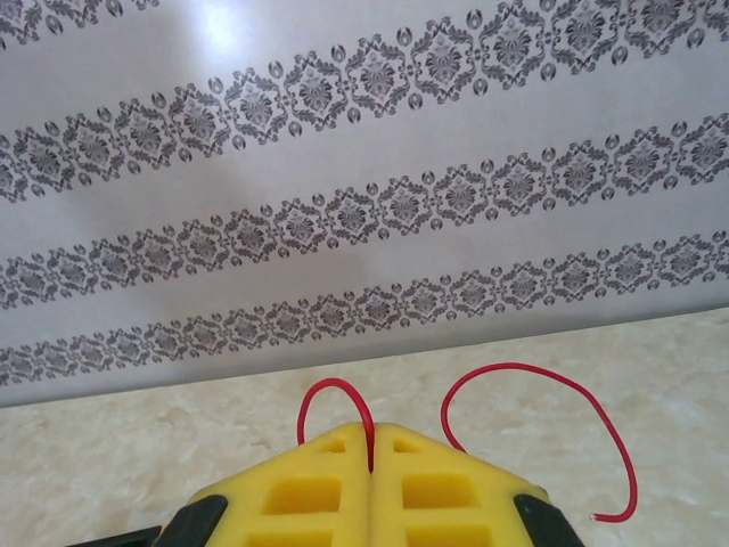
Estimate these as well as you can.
**Give me the range from the camera to the spot at (408,278). Use cm.**
53.9 cm.

**quick q: the spot at (355,367) farther from cam than the spot at (260,155)?**
Yes.

**Is it the case that the spot at (216,49) lies farther from the camera than the spot at (403,225)?**
No.

**In the actual world, the spot at (216,49) is how far from the spot at (403,225)? Use cm.**
24.9 cm.

**How far are the spot at (408,278) and the spot at (157,242) from each other? Use cm.**
29.8 cm.

**Can you tell how far the spot at (157,242) is from the camera? Use cm.**
52.2 cm.

